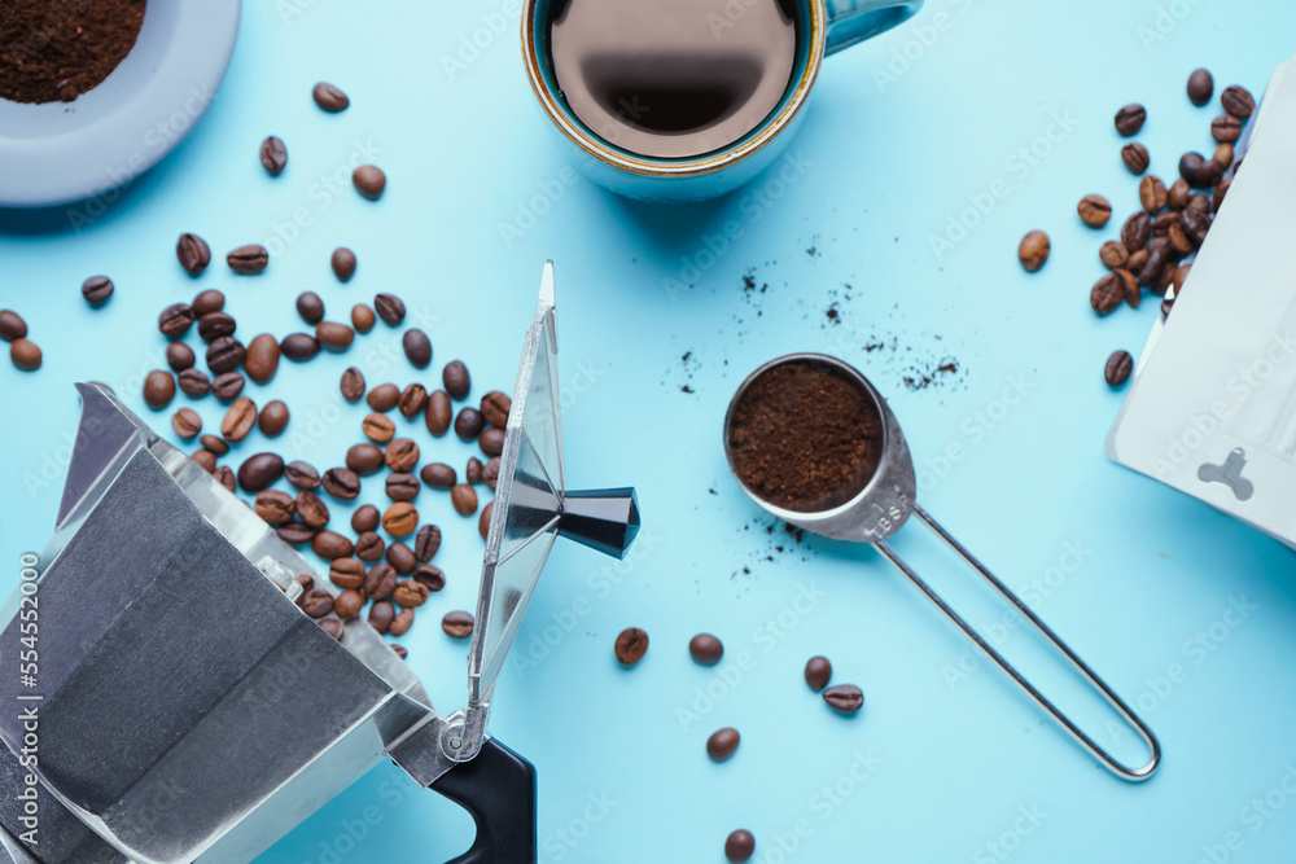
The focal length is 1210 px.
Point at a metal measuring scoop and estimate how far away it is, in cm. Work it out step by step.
Pixel: (888, 513)
Opposite edges: (752, 373), (1148, 773)
Size in the image = √((1148 - 752)² + (773 - 373)²) = 563 px
Real size ≈ 16.1 cm
Depth = focal length · real size / size in the image = 1210 · 16.1 / 563 = 34.6 cm
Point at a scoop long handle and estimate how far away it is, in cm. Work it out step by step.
Pixel: (1015, 674)
Opposite edges: (883, 542), (1152, 772)
Size in the image = √((1152 - 883)² + (772 - 542)²) = 354 px
Real size ≈ 10.3 cm
Depth = focal length · real size / size in the image = 1210 · 10.3 / 354 = 35.2 cm
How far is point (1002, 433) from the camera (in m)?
0.358
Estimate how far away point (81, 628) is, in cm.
27.0
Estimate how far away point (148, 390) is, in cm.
34.8
